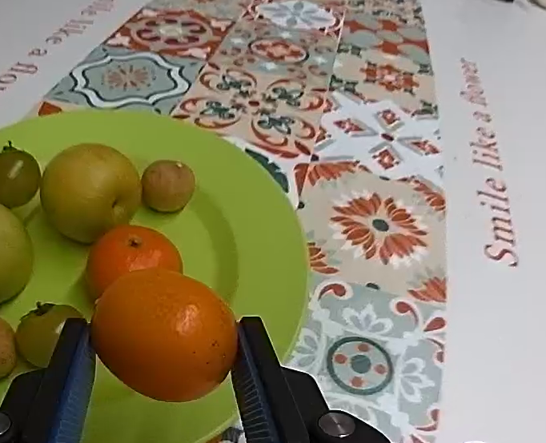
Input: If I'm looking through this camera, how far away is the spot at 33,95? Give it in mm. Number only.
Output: 329
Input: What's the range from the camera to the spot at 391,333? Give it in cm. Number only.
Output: 23.3
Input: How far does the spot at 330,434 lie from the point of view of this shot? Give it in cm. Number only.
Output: 7.9
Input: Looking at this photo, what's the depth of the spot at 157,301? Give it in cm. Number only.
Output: 10.5
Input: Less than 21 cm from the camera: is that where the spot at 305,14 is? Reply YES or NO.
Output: NO
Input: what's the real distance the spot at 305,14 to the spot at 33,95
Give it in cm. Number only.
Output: 28.7
